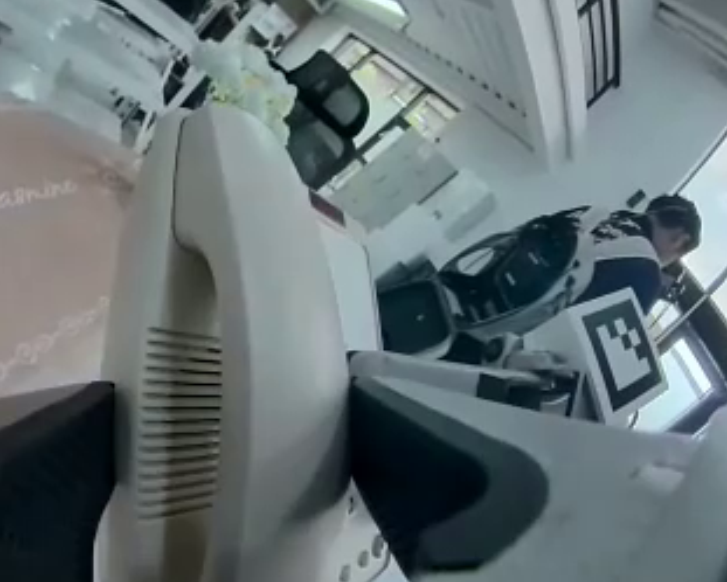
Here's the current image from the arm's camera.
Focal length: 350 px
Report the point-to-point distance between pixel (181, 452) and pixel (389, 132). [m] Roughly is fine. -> about 4.8 m
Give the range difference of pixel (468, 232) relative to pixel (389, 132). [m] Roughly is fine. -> about -0.7 m
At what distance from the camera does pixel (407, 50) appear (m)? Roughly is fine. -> about 4.3 m
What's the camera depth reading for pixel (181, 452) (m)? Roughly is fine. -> about 0.1 m
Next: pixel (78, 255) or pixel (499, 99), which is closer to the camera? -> pixel (78, 255)
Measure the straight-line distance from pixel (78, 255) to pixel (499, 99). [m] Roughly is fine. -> about 4.5 m
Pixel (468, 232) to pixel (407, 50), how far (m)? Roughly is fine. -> about 2.7 m
